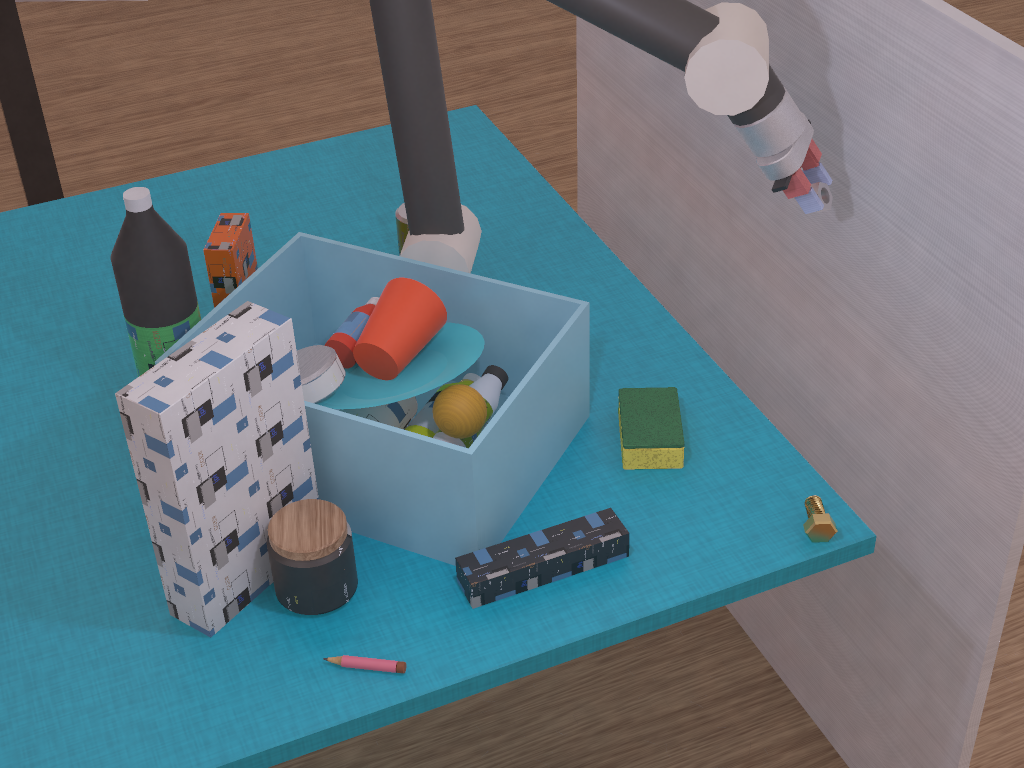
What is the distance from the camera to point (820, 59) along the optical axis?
1837 mm

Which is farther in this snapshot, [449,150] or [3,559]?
[449,150]

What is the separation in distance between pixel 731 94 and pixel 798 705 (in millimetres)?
1157

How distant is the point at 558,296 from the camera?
172.7 centimetres

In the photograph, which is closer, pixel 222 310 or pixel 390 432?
pixel 390 432

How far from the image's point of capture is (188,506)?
144.0 centimetres

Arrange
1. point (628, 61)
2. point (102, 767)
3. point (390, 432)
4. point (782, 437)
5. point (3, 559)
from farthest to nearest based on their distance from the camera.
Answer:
1. point (628, 61)
2. point (782, 437)
3. point (3, 559)
4. point (390, 432)
5. point (102, 767)

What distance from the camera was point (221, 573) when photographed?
1522 millimetres

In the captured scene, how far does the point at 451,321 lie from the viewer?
1.82 meters

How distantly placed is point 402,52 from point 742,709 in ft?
4.11

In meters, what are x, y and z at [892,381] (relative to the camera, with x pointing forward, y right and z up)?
(1.882, 0.487, 0.003)

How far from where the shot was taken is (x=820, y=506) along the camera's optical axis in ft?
5.38

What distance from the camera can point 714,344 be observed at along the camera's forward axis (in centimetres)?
233.8

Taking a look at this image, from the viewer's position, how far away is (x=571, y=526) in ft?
5.27

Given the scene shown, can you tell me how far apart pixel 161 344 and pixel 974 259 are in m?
0.94

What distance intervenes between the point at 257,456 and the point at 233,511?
0.200ft

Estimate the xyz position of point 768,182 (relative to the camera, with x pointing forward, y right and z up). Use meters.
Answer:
(2.040, 0.356, 0.279)
